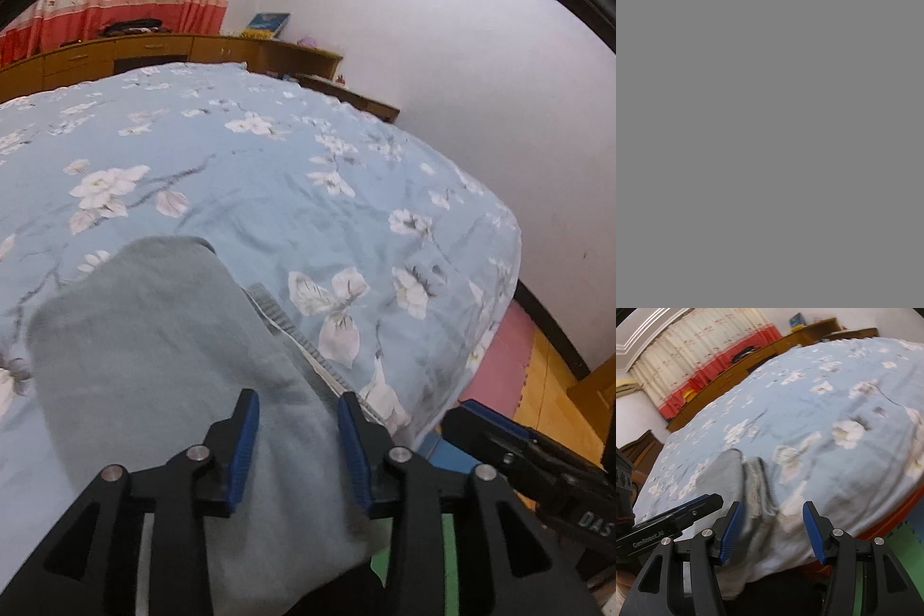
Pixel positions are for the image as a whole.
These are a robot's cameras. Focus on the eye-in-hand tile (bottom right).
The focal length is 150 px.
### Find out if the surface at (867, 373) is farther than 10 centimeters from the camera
Yes.

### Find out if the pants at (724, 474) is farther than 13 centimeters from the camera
Yes.

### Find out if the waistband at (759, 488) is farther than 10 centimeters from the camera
Yes.

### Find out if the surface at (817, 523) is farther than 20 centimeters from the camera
No.

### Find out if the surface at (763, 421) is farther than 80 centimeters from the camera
No.

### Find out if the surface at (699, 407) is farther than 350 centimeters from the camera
No.

